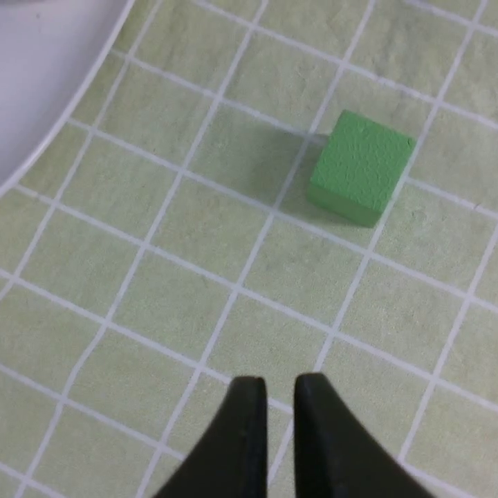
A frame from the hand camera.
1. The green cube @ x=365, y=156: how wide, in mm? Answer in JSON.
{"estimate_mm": 34}
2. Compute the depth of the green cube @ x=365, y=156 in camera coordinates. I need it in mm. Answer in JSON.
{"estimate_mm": 268}
